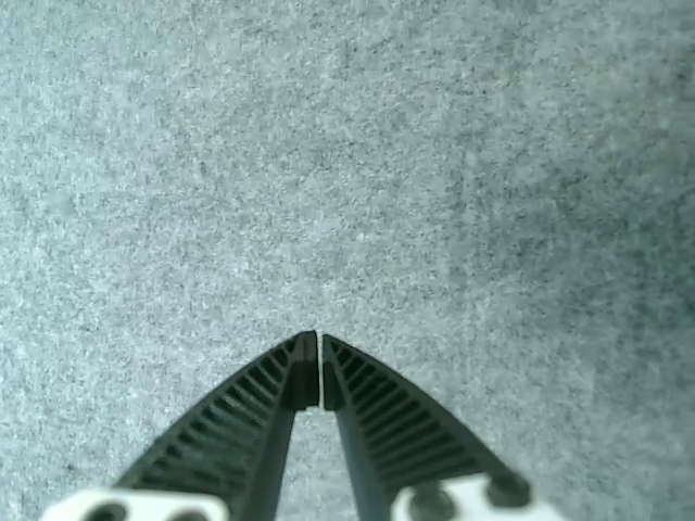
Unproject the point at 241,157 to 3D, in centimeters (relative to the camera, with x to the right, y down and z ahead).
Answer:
(-5.3, -5.3, 25.0)

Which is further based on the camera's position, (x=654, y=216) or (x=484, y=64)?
(x=484, y=64)

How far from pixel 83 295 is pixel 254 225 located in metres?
0.120

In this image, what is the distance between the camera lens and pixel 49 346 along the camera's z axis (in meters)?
0.294

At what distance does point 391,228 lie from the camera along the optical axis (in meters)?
0.218

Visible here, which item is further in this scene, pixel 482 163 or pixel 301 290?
pixel 301 290

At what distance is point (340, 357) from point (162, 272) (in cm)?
17.3

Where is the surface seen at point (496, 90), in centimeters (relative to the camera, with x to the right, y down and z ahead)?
(6.3, -7.1, 20.4)

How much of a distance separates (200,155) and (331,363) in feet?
0.584

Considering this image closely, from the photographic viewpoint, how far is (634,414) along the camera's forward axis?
0.180 meters

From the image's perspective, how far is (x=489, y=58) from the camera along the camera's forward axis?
0.206 metres

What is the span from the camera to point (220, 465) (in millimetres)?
84

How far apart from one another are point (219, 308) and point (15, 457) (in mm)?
174

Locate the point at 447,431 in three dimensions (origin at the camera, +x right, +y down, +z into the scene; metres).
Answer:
(0.019, 0.032, 0.092)

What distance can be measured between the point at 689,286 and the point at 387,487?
15.4 centimetres

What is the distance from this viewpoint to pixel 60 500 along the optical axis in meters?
0.283

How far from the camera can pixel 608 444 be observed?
0.598ft

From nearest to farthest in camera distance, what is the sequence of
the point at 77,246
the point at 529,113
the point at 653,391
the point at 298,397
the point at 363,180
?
the point at 298,397 < the point at 653,391 < the point at 529,113 < the point at 363,180 < the point at 77,246

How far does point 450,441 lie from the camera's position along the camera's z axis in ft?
0.294

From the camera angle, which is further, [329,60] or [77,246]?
[77,246]

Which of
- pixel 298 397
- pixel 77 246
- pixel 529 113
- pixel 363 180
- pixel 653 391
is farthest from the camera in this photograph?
pixel 77 246

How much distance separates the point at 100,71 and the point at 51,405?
0.199 meters

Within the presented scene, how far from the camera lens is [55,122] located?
30.2cm
